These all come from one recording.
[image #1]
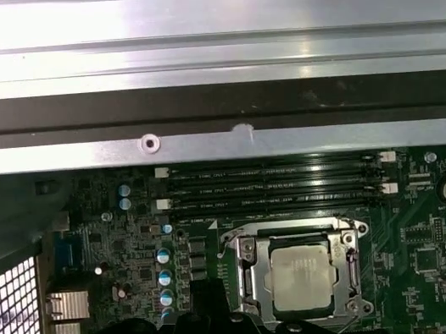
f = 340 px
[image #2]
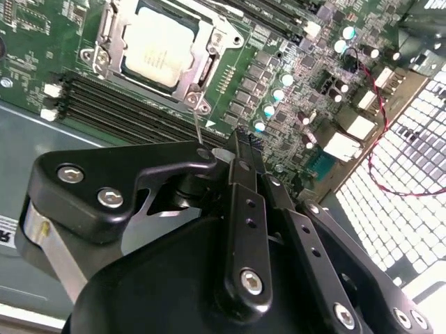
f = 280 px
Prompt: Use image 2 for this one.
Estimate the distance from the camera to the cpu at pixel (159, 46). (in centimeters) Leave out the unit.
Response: 18.9

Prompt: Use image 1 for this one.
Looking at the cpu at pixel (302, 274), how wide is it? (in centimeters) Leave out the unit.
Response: 4.3

